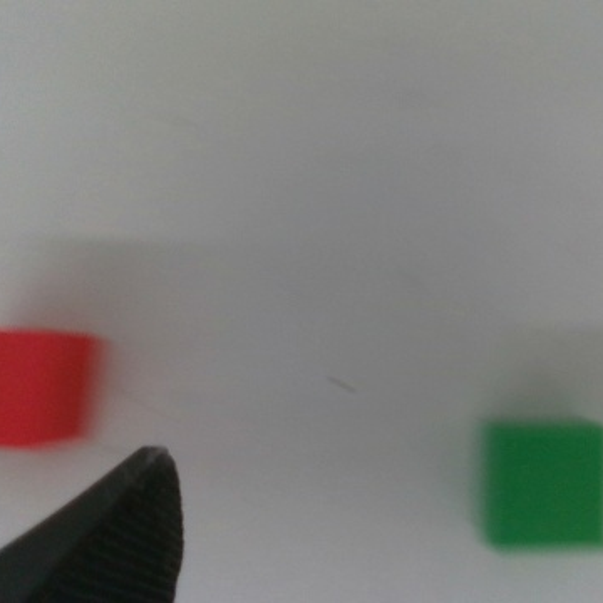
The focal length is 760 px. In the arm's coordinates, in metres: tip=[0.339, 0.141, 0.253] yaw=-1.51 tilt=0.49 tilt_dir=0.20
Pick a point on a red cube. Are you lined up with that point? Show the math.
Red cube: pixel (15, 387)
Spot straight below the gripper: (419, 433)
Gap right in the picture ~ -0.151 m
Gap up in the picture ~ 0.019 m
Picture right, in the arm's axes = (cos(yaw), sin(yaw)) = (cos(-1.51), sin(-1.51)) = (0.061, -0.998)
Picture up, in the arm's axes = (-sin(yaw), cos(yaw)) = (0.998, 0.061)
Move = gap right * picture right + gap up * picture up = -0.151 * (0.061, -0.998) + 0.019 * (0.998, 0.061) = (0.010, 0.152) m
Goal = tip + move = (0.339, 0.141) + (0.010, 0.152) = (0.349, 0.293) m
Length of the move = sqrt(0.010**2 + 0.152**2) = 0.152 m
Lined up (within 0.02 m)? 0.152 >= 0.02, so no
